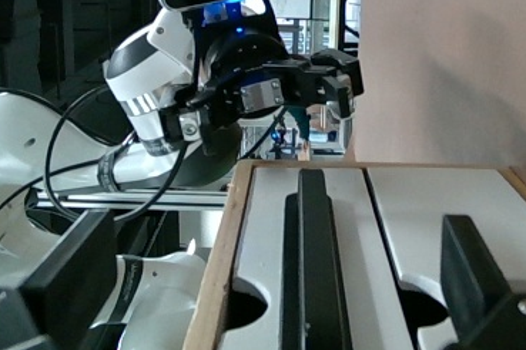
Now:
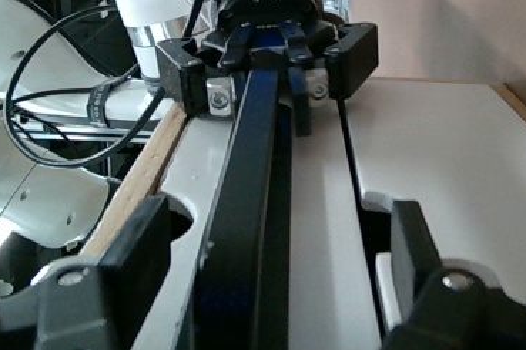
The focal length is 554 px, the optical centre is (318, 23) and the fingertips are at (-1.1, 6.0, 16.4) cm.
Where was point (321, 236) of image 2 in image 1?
[372, 310]
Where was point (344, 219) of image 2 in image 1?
[387, 300]
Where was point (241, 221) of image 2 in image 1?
[327, 304]
